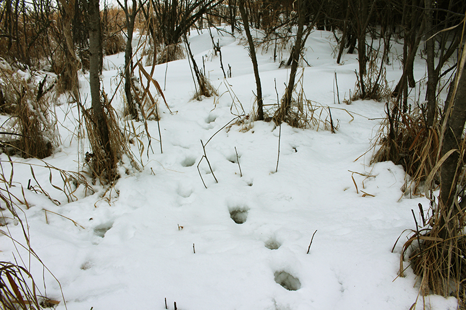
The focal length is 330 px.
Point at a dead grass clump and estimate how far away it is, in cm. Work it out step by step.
Pixel: (99, 153)
Edges: (103, 93), (112, 181)
Apparent span = √((112 - 103)² + (181 - 93)²) = 88 px
True span ≈ 61.2 cm
Distance from the camera = focal length · true span / apparent span = 330 · 61.2 / 88 = 229.5 cm
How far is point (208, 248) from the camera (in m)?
1.75
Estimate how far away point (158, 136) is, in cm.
280.6
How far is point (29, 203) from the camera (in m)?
1.96
